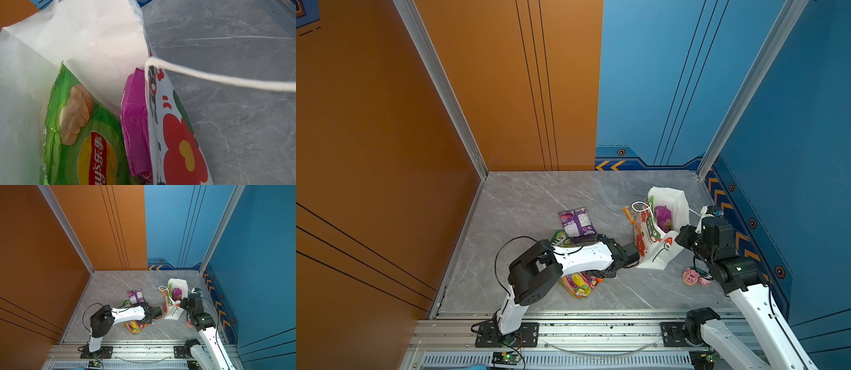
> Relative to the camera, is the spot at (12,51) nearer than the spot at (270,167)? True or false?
True.
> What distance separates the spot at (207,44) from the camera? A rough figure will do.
38 centimetres.
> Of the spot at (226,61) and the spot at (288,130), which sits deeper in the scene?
The spot at (226,61).
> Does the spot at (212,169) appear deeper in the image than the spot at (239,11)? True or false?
False.
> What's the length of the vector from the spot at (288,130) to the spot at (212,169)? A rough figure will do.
13 centimetres.
